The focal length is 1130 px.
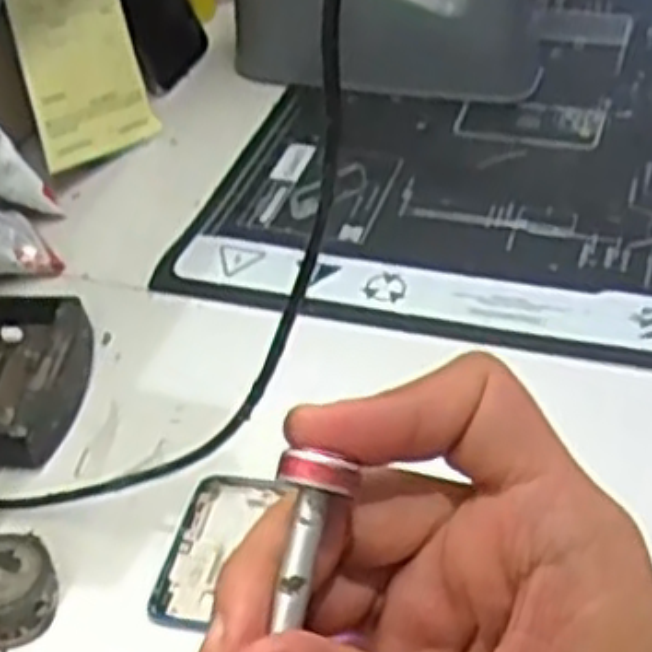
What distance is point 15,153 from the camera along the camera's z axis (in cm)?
65.5

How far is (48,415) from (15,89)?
0.228 m

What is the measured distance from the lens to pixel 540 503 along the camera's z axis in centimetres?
24.0

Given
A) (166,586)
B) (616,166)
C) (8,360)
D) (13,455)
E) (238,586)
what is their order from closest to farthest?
(238,586)
(166,586)
(13,455)
(8,360)
(616,166)

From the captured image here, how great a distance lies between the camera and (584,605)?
229 millimetres

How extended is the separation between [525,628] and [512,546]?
0.017 metres

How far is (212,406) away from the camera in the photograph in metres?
0.539

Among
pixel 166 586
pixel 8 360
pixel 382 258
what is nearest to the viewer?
pixel 166 586

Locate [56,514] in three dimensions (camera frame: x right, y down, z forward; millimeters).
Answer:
(-115, 81, 491)

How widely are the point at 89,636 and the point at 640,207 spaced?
1.267ft

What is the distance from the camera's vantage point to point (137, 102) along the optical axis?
752 millimetres

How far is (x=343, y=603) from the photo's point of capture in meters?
0.262

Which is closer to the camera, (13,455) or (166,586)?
(166,586)

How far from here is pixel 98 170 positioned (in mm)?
717

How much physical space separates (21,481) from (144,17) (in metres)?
0.441

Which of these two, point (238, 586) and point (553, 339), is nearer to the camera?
point (238, 586)

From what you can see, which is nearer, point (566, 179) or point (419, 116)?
point (566, 179)

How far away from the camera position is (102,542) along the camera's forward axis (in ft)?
1.582

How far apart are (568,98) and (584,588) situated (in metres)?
0.569

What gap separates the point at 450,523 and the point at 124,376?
0.336m

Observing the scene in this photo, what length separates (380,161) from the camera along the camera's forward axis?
70.0 centimetres

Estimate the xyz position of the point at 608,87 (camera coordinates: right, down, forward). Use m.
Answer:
(0.189, -0.160, 0.754)

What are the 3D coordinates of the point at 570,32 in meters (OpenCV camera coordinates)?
(0.178, -0.214, 0.824)
